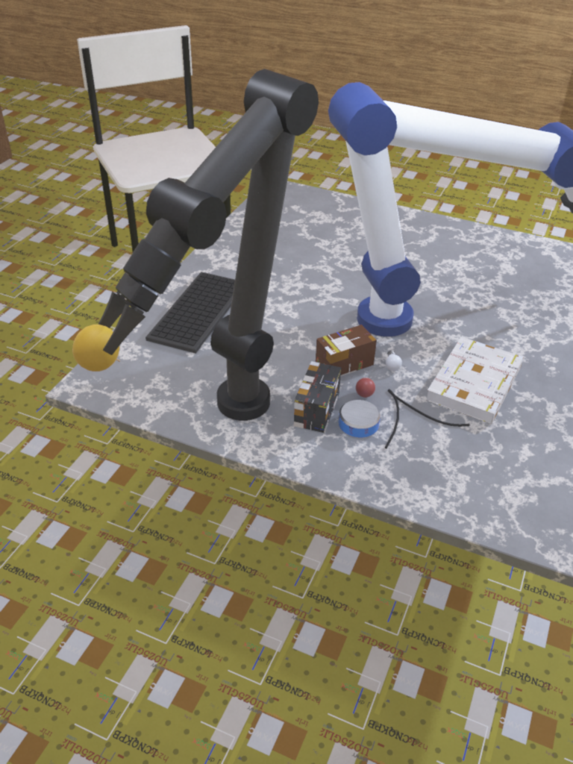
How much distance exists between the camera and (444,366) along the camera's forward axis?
1.691m

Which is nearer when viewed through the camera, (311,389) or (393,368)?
(311,389)

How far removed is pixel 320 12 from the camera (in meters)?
3.903

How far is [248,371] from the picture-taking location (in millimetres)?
1533

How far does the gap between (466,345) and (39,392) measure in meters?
1.501

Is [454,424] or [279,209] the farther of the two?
[454,424]

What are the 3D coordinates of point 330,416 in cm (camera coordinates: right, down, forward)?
(9.2, 7.3, 159.7)

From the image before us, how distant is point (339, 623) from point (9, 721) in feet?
2.652

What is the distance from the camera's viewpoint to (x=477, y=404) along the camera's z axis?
160.0cm

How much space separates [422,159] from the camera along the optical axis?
398.8 centimetres

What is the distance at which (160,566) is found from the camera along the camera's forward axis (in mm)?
2056

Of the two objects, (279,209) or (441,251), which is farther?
(441,251)

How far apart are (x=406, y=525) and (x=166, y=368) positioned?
0.650 meters

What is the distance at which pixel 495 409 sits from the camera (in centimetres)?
158.8

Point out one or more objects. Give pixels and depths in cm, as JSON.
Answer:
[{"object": "keyboard", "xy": [195, 313], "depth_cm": 184.8}]

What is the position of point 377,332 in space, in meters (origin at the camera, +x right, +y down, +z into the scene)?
(0.216, -0.118, 1.809)

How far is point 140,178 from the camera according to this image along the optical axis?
9.080ft

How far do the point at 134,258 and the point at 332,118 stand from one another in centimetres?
57.7
